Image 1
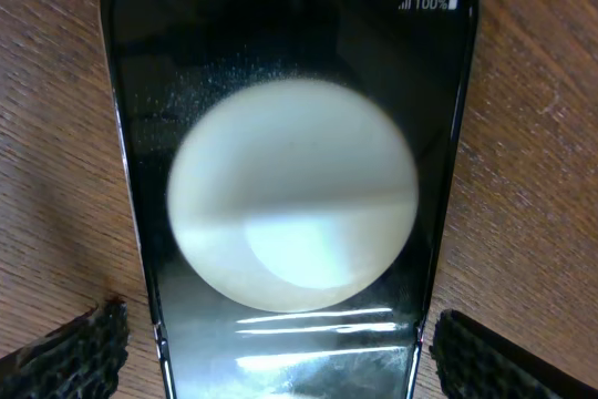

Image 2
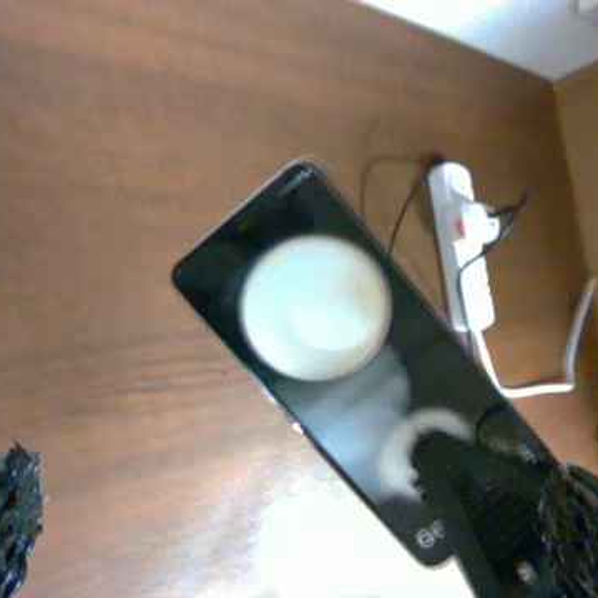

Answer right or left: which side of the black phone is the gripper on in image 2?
left

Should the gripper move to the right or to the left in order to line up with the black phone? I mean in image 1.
left

